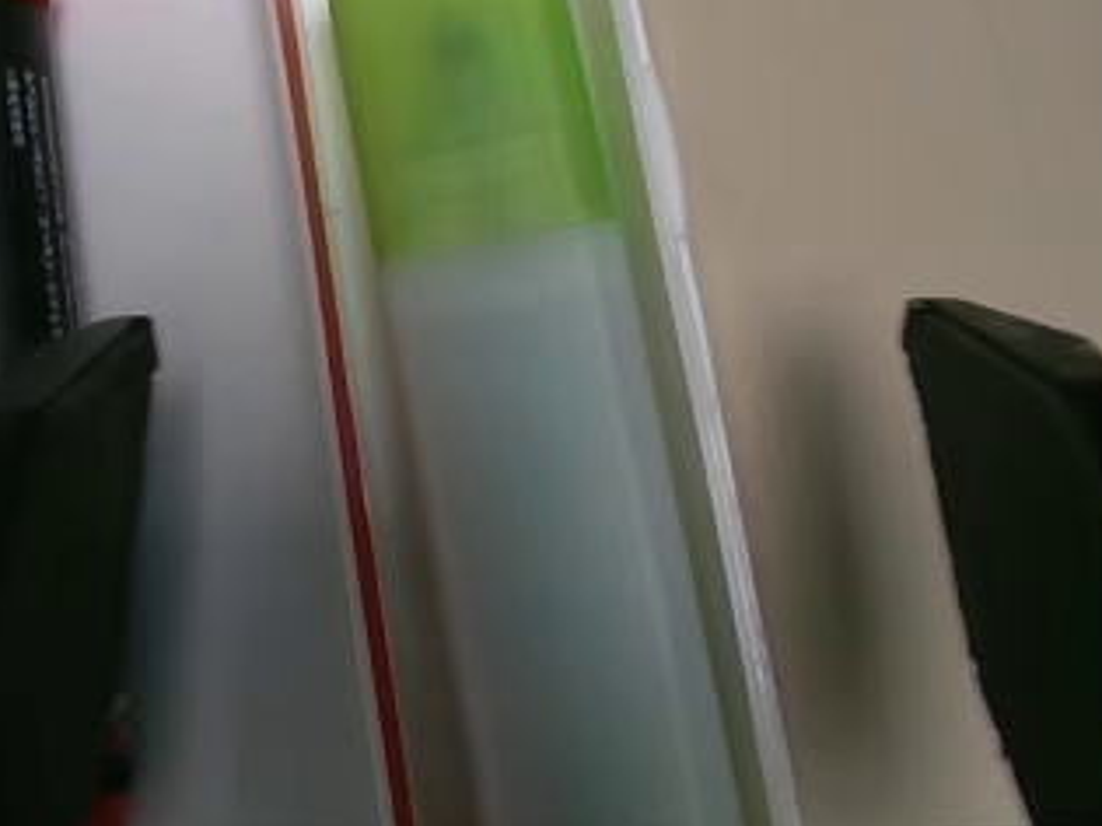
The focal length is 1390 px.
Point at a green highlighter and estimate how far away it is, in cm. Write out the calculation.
Position in the image: (516, 337)
Endpoints: (408, 438), (651, 389)
Span in the image = sqrt((651 - 408)^2 + (438 - 389)^2) = 248 px
Real span: about 2.7 cm
Distance = focal length * real span / span in the image = 1390 * 2.7 / 248 = 15.1 cm
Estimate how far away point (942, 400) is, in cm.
11.9
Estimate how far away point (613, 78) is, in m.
0.157
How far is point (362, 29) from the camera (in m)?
0.149
